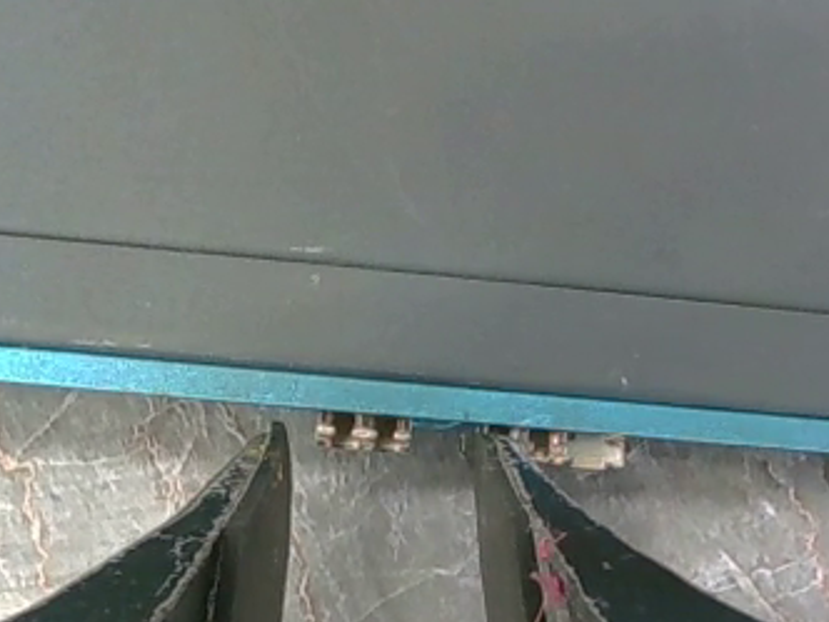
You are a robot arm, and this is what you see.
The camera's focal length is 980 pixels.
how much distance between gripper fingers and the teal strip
45 millimetres from the fingertips.
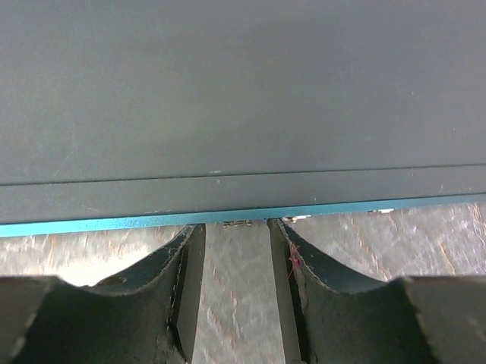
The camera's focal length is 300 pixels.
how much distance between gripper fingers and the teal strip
92 millimetres from the fingertips.
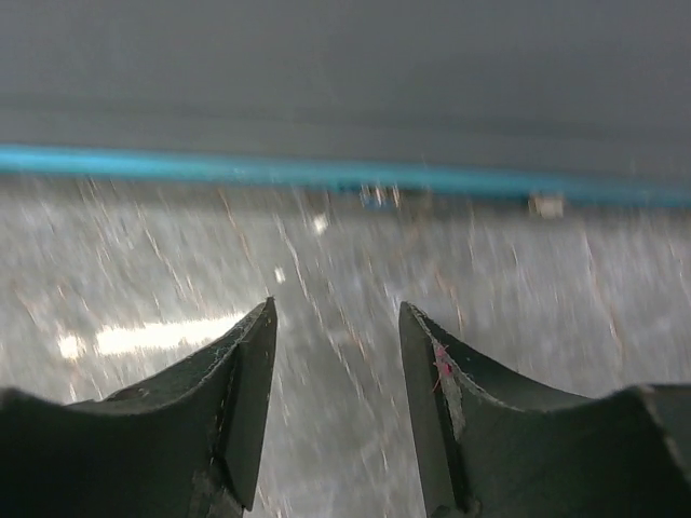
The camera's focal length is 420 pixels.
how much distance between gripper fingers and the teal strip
102 millimetres from the fingertips.
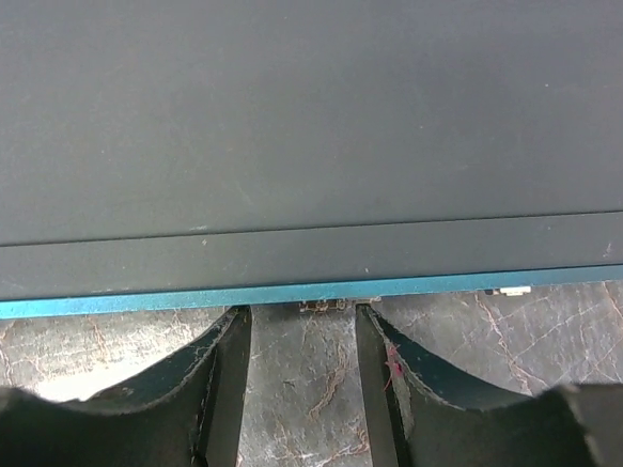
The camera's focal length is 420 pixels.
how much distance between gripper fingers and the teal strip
85 millimetres from the fingertips.
